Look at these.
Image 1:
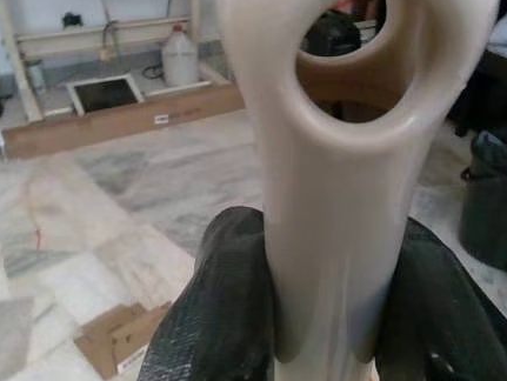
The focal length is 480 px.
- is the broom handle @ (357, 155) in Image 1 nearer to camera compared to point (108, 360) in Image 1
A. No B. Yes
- B. Yes
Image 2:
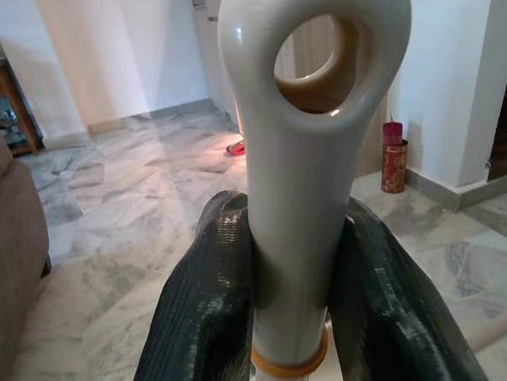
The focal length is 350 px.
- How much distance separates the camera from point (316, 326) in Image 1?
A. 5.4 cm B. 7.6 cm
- B. 7.6 cm
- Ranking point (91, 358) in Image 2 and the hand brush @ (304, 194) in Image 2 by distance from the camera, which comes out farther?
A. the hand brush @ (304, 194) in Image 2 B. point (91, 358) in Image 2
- B. point (91, 358) in Image 2
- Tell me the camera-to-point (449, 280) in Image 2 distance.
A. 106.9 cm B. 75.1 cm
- A. 106.9 cm
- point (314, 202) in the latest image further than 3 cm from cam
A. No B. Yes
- B. Yes
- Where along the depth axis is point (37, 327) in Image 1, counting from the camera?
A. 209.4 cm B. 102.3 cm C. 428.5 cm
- B. 102.3 cm
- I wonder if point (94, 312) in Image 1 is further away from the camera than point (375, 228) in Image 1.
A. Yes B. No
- A. Yes
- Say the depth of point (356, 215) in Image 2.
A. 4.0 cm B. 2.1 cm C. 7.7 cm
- C. 7.7 cm
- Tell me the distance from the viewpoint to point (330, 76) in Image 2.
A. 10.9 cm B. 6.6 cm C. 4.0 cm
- B. 6.6 cm
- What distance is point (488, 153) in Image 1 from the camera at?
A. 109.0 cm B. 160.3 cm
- A. 109.0 cm
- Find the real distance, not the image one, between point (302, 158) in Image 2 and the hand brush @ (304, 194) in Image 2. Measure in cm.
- 0.7 cm.
